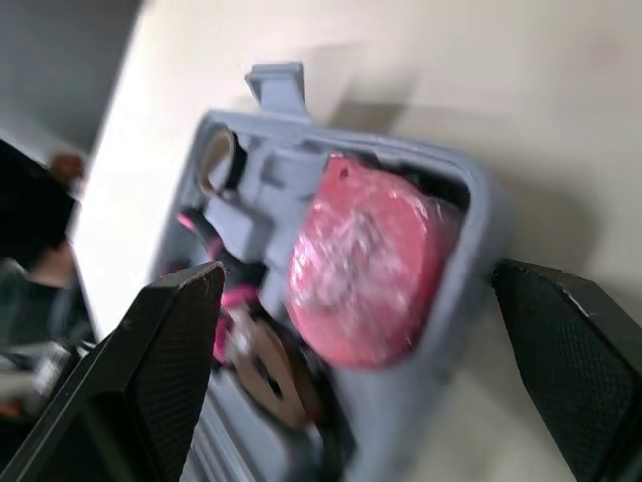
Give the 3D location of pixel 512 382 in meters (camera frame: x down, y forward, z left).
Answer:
(0.033, 0.090, -0.044)

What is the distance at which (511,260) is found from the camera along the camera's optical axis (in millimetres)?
92

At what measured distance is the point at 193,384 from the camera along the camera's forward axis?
0.078 meters

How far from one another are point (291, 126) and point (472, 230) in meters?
0.094

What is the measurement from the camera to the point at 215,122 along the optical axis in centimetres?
21.4

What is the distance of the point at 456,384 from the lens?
9.8 centimetres

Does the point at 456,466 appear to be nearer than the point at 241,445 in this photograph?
Yes

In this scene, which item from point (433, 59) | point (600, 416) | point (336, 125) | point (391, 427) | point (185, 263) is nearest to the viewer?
point (600, 416)

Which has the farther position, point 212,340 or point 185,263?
point 185,263

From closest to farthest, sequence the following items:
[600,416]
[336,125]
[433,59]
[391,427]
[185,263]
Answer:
[600,416], [391,427], [433,59], [336,125], [185,263]

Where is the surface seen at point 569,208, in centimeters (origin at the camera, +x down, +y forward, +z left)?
(-0.7, 8.6, -5.5)

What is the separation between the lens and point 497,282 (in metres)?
0.095

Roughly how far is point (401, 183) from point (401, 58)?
6.3 centimetres

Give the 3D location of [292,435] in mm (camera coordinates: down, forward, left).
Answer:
(62, 124, 10)

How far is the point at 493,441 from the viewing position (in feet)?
0.287

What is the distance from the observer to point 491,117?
0.339ft

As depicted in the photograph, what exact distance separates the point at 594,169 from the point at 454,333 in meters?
0.047

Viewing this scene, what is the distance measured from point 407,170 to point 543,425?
68 mm

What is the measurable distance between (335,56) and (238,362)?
0.431ft

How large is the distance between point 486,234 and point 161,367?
6.8 centimetres

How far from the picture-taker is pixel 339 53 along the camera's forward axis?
0.535ft

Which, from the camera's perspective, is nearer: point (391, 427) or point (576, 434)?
point (576, 434)

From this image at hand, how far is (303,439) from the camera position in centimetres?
12.3
